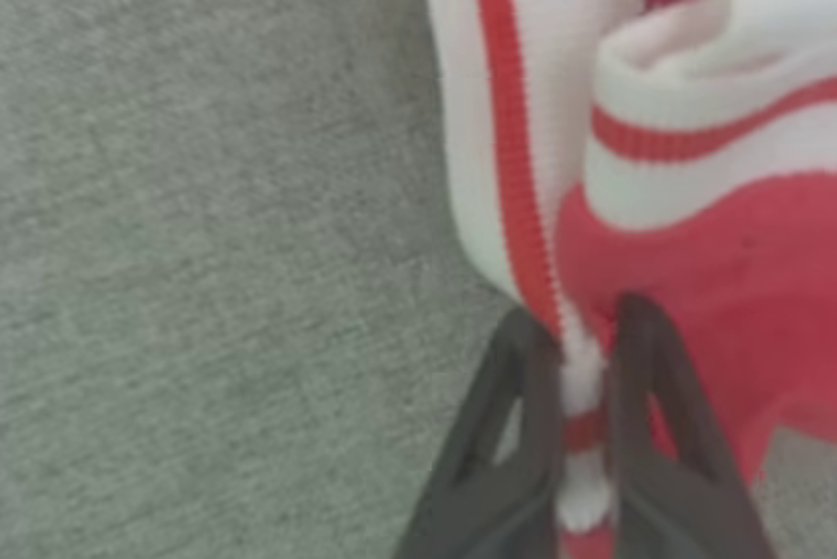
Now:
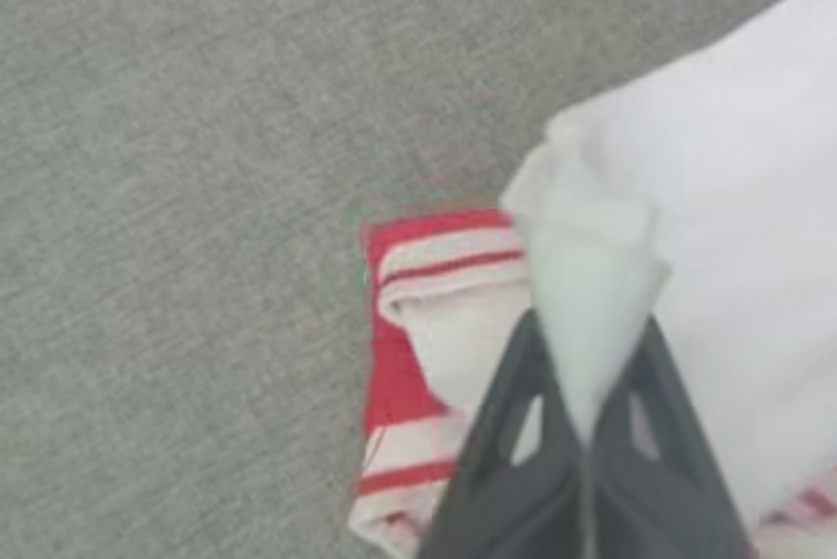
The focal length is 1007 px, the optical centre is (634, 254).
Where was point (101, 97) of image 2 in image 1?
out of view
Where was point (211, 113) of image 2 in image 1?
out of view
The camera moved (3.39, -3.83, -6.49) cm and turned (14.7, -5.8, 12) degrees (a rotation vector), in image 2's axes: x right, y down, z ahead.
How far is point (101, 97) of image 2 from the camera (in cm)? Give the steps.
Match in image 1: out of view, so can't triangulate
Depth by eye ≈ 21.4 cm
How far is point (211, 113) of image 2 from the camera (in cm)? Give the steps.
Match in image 1: out of view, so can't triangulate
Depth by eye ≈ 21.4 cm
